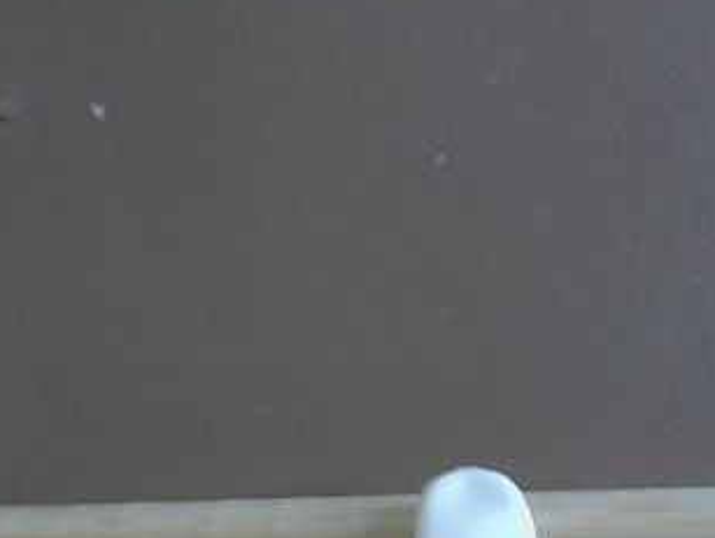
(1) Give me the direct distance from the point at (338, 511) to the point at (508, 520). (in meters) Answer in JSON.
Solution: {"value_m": 0.026}
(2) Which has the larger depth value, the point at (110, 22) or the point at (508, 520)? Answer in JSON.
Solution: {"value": "point at (110, 22)"}
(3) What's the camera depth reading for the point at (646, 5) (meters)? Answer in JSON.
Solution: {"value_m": 0.176}
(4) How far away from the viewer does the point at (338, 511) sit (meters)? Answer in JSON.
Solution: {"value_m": 0.159}
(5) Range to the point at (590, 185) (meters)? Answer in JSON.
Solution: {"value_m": 0.175}
